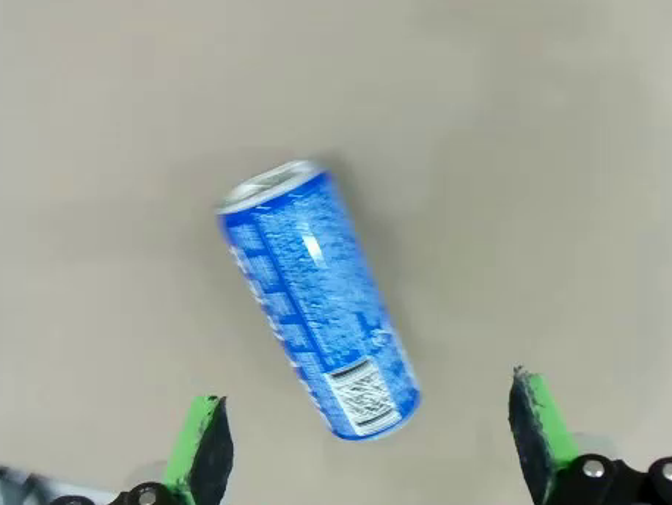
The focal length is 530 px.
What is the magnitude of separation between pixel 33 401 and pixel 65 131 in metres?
0.20

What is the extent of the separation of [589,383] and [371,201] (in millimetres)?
176

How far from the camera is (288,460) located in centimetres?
32.5

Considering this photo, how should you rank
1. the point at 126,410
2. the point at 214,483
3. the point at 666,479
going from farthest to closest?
the point at 126,410 → the point at 214,483 → the point at 666,479

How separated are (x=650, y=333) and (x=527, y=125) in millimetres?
152

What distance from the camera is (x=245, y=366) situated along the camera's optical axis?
30.0cm

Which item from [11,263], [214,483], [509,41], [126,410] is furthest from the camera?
[126,410]

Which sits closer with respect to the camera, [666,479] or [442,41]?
[666,479]

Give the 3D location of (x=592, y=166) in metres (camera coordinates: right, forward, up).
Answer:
(0.128, 0.242, 0.044)

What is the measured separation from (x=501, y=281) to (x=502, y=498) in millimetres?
172

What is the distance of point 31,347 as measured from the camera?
0.31 m

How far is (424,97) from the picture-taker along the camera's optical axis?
0.776ft

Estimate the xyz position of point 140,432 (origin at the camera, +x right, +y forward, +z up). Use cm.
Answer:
(-13.3, 32.6, -12.0)

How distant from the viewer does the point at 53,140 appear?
0.26 metres

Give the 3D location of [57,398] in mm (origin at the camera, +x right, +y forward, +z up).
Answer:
(-193, 322, -100)

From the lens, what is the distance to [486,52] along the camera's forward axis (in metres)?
0.23

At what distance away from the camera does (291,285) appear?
0.721 ft

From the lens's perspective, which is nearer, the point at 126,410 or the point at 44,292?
the point at 44,292

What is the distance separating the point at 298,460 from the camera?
1.065 feet

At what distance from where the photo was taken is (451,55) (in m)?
0.23

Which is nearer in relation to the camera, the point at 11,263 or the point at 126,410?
the point at 11,263

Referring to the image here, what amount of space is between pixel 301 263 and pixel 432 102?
0.10 metres

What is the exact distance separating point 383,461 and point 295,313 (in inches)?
6.01
